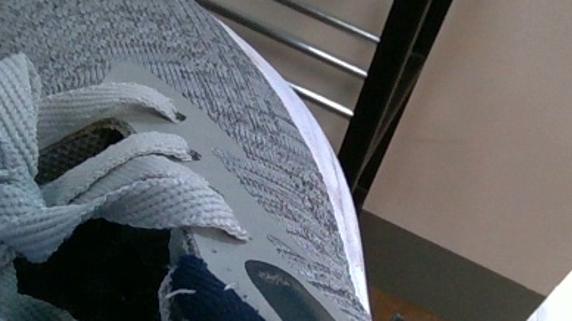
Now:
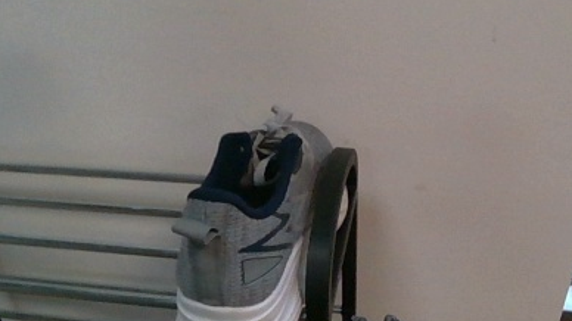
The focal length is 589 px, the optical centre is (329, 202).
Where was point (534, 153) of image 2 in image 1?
out of view
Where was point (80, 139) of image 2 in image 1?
out of view
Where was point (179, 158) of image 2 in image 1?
hidden
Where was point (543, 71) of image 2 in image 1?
out of view
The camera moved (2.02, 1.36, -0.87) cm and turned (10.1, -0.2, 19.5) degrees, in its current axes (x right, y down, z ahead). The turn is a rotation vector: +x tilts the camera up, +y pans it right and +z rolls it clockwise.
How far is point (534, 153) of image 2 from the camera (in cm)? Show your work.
In image 1: out of view, so can't triangulate
Estimated depth ≈ 56.7 cm
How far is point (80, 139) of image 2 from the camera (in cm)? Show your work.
In image 1: out of view, so can't triangulate
Estimated depth ≈ 61.8 cm
